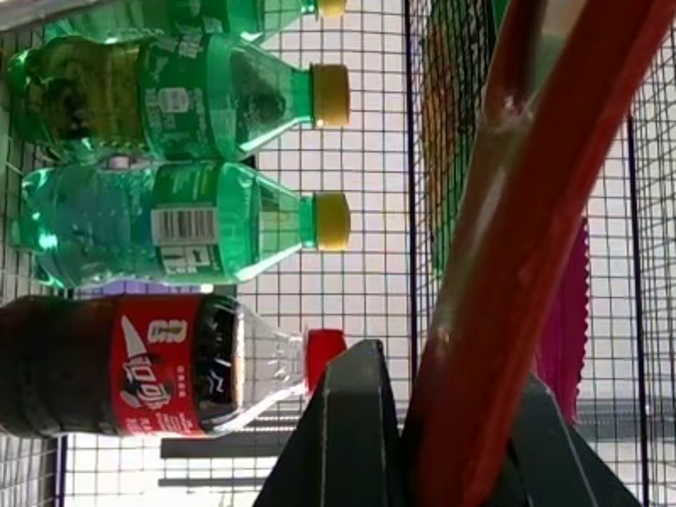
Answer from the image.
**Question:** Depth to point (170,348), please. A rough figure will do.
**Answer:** 10 in

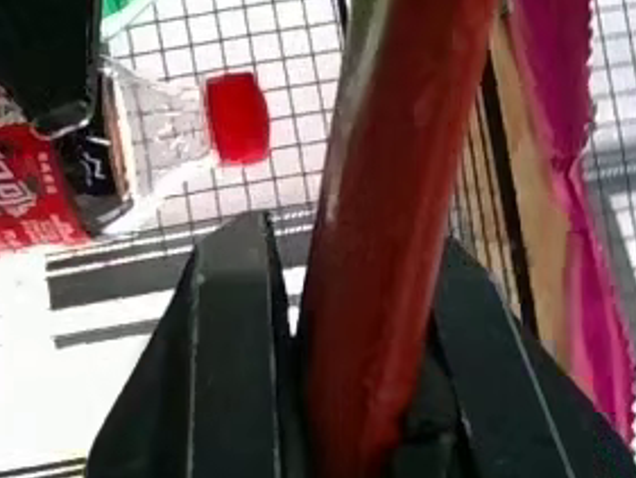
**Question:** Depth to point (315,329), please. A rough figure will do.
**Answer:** 3 in

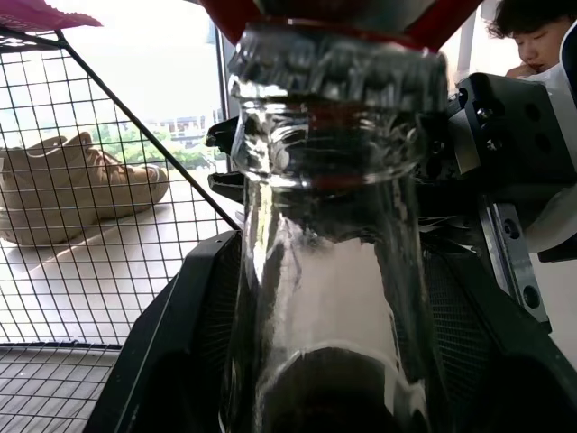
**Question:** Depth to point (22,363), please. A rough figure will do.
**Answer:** 10 in

